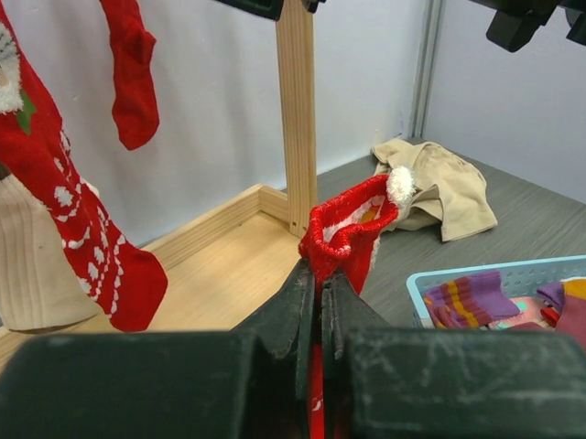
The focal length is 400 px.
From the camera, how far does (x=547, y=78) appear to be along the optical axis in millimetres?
693

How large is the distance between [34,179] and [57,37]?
1.196 feet

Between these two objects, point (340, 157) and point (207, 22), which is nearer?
point (207, 22)

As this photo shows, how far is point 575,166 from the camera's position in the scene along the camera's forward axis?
69.9cm

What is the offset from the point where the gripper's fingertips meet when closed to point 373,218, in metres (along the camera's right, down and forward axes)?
(0.022, -0.019, 0.001)

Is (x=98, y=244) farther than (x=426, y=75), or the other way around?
(x=426, y=75)

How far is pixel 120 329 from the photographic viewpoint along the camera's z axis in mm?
314

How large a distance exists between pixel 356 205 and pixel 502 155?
80.2 centimetres

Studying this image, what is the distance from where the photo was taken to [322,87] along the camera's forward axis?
0.755 meters

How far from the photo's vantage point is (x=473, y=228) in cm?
62.7

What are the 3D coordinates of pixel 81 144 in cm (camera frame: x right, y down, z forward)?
(-28.6, -10.3, 55.8)

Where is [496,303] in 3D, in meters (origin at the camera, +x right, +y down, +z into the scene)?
(0.234, 0.096, 0.435)

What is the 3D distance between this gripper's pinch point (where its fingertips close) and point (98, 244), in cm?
19.9

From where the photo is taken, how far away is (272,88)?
0.694 m

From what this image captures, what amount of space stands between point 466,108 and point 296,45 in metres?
0.544

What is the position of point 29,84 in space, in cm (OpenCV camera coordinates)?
(-14.2, -7.3, 22.5)

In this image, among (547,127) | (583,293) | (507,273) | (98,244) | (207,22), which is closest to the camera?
(98,244)

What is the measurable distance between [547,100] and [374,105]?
1.103ft

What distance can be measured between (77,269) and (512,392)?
0.921 ft

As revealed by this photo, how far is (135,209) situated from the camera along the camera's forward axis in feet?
2.114

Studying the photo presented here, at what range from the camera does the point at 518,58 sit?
2.369ft

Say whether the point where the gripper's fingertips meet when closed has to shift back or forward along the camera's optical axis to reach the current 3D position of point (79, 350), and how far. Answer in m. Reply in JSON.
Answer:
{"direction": "back", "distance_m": 0.114}

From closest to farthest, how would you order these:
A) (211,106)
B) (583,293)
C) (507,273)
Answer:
(583,293) < (507,273) < (211,106)

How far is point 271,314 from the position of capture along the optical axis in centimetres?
9.3

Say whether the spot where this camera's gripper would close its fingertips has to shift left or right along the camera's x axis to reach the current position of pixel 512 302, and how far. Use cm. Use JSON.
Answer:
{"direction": "right", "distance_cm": 24.5}

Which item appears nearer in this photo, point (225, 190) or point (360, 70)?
point (225, 190)

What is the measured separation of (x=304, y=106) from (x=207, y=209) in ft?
1.006
